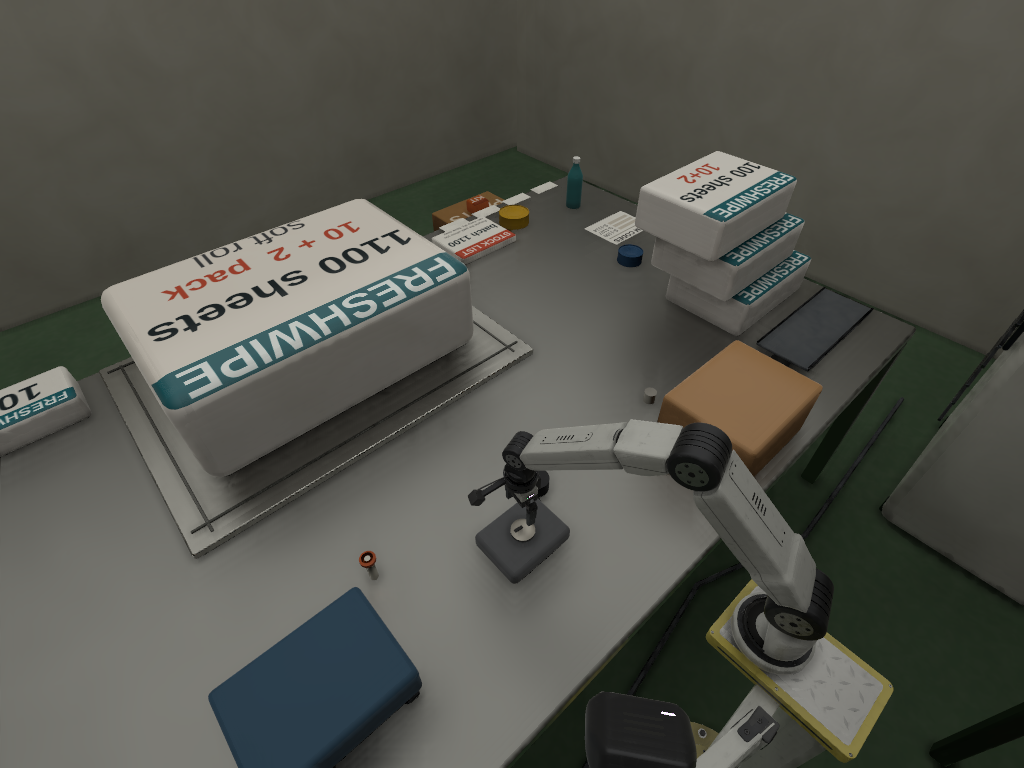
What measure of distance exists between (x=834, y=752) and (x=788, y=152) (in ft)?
10.929

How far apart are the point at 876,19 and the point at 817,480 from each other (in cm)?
227.9

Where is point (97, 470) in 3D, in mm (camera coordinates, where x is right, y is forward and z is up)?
(-1105, 1449, -231)

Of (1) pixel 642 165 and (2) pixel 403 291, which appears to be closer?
(2) pixel 403 291

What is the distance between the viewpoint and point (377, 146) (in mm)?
4207

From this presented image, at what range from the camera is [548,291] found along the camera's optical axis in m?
2.014

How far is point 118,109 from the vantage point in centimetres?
304.9

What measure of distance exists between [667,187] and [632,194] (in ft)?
9.319

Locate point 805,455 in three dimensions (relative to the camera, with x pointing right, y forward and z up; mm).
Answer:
(1363, 2526, -332)

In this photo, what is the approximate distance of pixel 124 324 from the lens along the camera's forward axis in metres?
1.384

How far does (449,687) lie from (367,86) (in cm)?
405.2

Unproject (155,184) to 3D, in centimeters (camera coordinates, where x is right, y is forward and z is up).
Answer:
(-220.0, 335.6, 123.1)

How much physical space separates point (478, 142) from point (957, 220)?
354.0 cm

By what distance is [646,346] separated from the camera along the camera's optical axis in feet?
5.869

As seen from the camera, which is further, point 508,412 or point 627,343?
point 627,343

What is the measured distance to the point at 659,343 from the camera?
1799 mm

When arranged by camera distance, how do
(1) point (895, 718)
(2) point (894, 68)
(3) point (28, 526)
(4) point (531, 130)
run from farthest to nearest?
(4) point (531, 130) > (2) point (894, 68) > (1) point (895, 718) > (3) point (28, 526)

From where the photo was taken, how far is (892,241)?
308.5cm

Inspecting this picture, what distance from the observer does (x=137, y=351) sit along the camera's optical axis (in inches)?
51.85

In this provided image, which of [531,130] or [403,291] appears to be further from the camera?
[531,130]

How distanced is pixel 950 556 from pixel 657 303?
153.3 centimetres

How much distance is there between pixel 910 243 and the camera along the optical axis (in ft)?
9.918

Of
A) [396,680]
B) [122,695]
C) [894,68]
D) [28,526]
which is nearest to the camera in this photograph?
[396,680]
